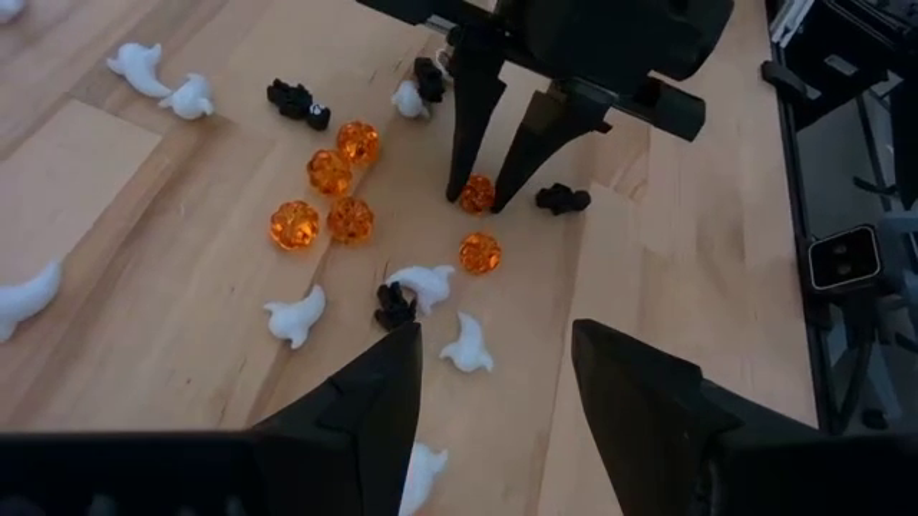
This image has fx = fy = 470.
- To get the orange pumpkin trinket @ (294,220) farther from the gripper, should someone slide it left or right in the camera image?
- left
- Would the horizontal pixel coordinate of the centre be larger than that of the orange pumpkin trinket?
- yes
